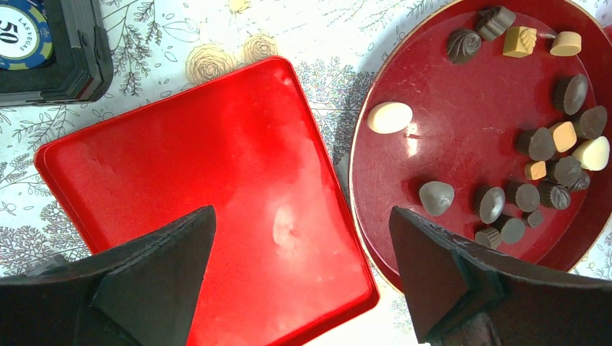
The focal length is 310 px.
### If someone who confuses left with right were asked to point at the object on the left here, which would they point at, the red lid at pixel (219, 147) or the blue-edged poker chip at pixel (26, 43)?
The red lid.

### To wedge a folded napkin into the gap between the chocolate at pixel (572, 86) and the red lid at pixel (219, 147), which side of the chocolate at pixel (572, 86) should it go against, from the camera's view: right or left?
Left.

